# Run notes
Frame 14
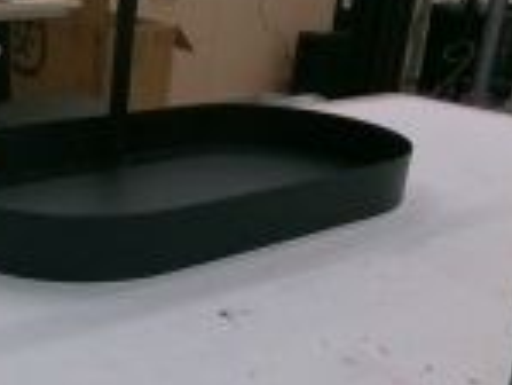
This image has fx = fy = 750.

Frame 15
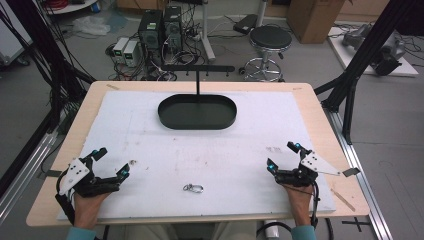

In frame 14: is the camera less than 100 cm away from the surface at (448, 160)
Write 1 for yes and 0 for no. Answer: 1
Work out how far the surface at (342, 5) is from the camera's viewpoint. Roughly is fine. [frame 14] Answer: 380 cm
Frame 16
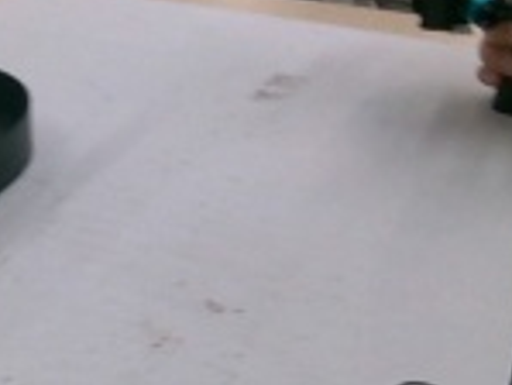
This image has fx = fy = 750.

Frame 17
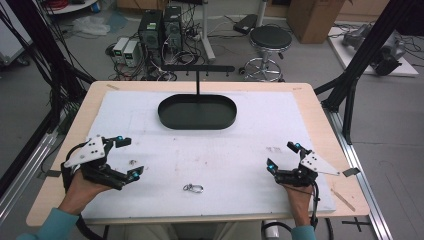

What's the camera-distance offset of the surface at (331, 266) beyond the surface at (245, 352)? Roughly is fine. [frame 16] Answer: 6 cm
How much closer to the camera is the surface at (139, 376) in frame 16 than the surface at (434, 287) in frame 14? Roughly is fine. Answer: 7 cm
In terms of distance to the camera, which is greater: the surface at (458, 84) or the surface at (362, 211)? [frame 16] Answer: the surface at (458, 84)
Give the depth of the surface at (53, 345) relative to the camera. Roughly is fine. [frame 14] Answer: 26 cm
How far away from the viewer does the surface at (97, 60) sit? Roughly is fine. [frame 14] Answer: 226 cm
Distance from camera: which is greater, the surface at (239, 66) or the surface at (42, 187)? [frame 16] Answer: the surface at (239, 66)
